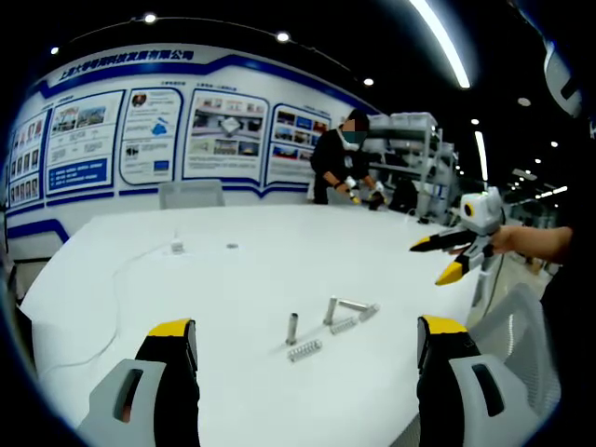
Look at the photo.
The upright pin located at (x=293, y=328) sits 252 mm from the camera.
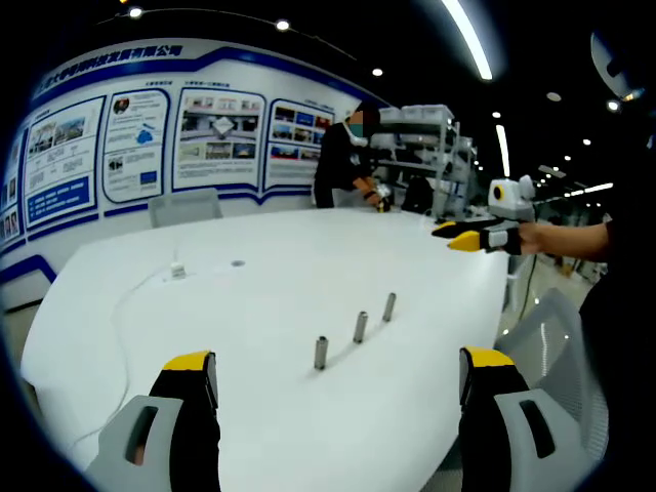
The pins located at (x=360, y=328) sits 321 mm from the camera.
